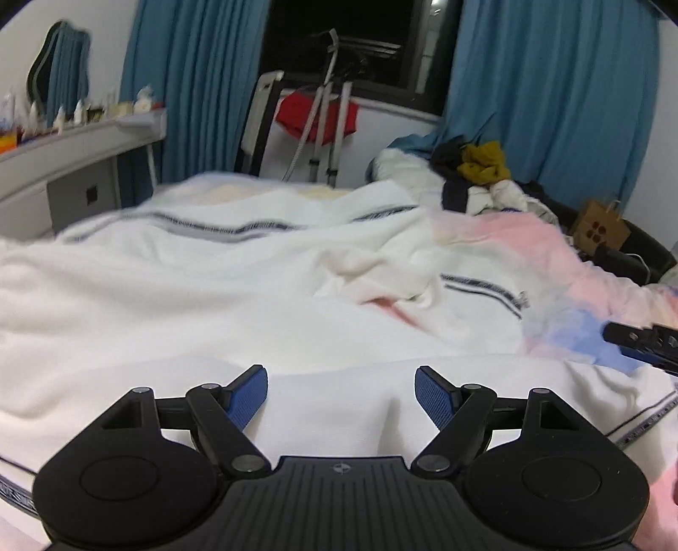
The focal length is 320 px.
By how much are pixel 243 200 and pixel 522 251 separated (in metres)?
0.491

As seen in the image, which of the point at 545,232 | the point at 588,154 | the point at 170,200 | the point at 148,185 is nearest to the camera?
the point at 170,200

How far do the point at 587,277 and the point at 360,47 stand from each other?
1631 millimetres

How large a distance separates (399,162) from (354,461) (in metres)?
1.273

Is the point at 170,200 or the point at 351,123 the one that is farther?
the point at 351,123

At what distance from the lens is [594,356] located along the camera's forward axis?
33.5 cm

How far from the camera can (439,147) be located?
4.109ft

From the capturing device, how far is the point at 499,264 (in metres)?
0.468

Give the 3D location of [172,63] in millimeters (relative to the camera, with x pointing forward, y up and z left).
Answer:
(1260, 1300, 966)

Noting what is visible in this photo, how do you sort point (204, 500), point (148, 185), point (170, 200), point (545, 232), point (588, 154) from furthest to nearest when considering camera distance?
point (148, 185), point (588, 154), point (545, 232), point (170, 200), point (204, 500)

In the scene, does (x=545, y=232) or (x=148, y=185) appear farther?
(x=148, y=185)

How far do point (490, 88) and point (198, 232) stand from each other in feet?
4.992

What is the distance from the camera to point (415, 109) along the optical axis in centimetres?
147.2

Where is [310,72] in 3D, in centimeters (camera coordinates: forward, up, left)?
(144.9, 121.2, 17.4)

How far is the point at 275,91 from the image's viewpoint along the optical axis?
1.007m

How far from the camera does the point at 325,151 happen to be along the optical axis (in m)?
1.445

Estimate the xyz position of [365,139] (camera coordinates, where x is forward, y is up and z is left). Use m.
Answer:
(1.529, 0.798, -0.121)

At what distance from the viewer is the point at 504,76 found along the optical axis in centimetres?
116.5

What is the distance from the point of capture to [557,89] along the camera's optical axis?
115.0cm

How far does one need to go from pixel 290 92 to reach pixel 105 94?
1102 millimetres

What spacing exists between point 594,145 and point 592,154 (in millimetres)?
58

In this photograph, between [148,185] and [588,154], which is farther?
[148,185]

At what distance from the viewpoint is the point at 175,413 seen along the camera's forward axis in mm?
83
